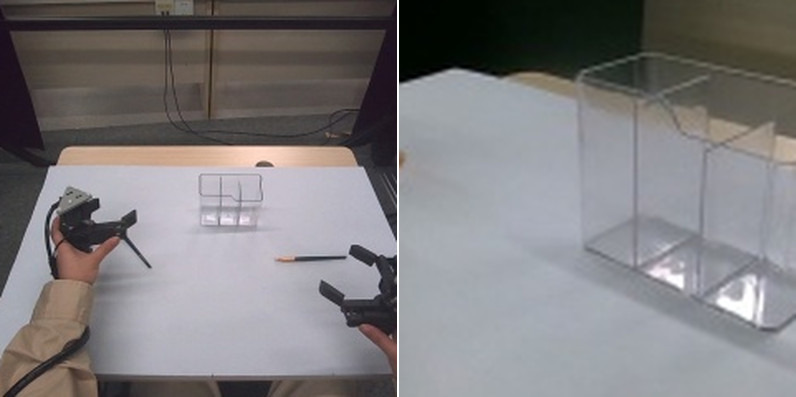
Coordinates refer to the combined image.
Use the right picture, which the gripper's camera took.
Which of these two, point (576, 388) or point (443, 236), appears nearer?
point (576, 388)

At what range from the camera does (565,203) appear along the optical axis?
0.47 meters

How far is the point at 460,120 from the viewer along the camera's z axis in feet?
2.02

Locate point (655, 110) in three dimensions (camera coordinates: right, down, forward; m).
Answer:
(0.027, -0.041, 0.336)

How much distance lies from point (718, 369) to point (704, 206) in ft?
0.24

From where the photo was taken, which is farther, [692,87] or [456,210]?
[456,210]

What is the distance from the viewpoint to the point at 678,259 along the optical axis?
1.175 feet

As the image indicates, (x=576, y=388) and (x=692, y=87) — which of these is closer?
(x=576, y=388)

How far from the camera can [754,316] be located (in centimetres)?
33.8

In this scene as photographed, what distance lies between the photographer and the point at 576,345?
33.1cm

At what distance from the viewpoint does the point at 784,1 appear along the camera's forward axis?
1639 mm

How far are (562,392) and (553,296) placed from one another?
0.07m

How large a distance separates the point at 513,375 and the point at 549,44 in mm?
1411

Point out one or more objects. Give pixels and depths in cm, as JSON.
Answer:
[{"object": "organizer", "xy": [715, 186], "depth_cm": 32.6}]

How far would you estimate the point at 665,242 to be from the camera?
36.2 centimetres

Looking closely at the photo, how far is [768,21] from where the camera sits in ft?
5.52

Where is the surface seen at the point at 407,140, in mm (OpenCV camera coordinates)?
(-152, -46, 575)

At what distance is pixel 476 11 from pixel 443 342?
1.54 metres
